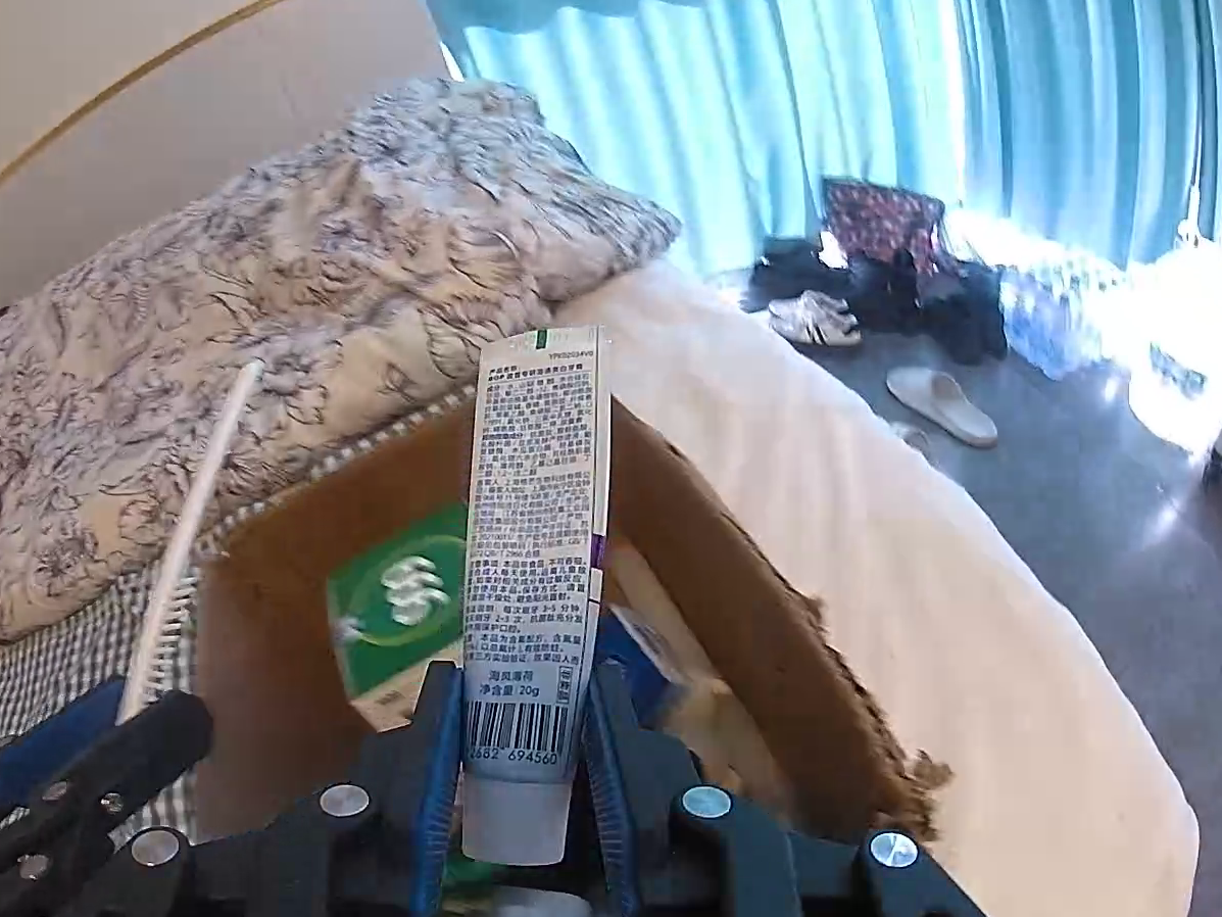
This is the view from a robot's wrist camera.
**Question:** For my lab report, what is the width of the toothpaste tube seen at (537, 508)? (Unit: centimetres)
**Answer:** 2.7 centimeters

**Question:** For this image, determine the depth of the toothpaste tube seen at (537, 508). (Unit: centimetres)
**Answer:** 12.8 centimeters

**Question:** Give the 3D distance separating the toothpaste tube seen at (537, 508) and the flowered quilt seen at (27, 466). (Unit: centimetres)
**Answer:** 97.3 centimeters

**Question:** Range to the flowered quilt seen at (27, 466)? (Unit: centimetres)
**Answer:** 73.6 centimeters

